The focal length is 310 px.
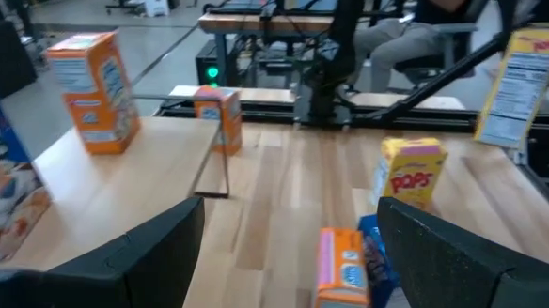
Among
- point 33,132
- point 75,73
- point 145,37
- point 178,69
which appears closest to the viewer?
point 75,73

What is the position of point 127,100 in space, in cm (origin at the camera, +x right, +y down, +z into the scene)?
(-17.8, -6.4, 36.4)

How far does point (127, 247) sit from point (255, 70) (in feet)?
9.086

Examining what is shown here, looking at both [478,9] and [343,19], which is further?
[478,9]

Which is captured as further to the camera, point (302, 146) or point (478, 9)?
point (478, 9)

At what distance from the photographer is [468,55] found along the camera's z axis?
600 millimetres

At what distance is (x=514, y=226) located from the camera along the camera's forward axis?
1.515 feet

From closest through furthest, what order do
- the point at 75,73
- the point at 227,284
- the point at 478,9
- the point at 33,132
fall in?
1. the point at 75,73
2. the point at 227,284
3. the point at 478,9
4. the point at 33,132

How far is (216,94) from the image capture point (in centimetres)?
54.5

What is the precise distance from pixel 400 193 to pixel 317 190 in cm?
13.8

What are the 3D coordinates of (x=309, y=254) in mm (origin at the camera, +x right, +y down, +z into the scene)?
(48, 139, 419)

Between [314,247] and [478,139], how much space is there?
0.245 meters

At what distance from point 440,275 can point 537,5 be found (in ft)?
2.201

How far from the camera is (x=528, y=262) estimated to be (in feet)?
0.206

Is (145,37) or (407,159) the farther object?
(145,37)

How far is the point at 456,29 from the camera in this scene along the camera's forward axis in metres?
1.867

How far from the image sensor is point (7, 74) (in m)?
2.656

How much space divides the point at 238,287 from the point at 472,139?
22.92 inches

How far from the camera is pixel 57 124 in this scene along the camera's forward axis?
231.1 centimetres

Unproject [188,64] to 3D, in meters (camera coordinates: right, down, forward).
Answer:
(-0.963, -1.002, 3.388)

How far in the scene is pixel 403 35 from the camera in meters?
2.038

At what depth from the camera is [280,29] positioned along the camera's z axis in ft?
5.319

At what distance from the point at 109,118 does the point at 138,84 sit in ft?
9.612
